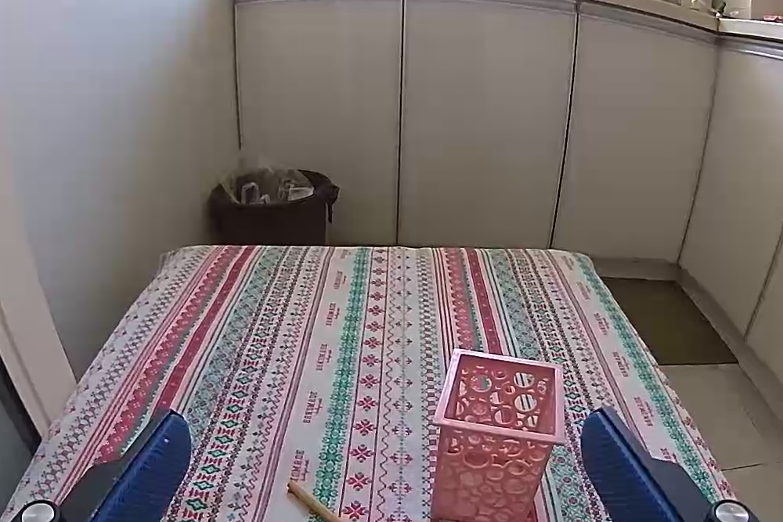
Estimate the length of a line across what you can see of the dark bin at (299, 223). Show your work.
Actual span ≈ 26.8 cm
Opposite edges: (208, 206), (332, 207)
Apparent span = √((332 − 208)² + (207 − 206)²) = 124 px
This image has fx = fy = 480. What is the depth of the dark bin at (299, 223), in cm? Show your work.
Distance = focal length × actual span ÷ apparent span = 480 × 26.8 ÷ 124 = 103.7 cm
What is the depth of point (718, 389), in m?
0.862
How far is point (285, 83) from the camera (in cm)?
105.9
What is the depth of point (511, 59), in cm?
99.7
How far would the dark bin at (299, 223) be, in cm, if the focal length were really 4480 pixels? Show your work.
Distance = focal length × actual span ÷ apparent span = 4480 × 26.8 ÷ 124 = 968.3 cm
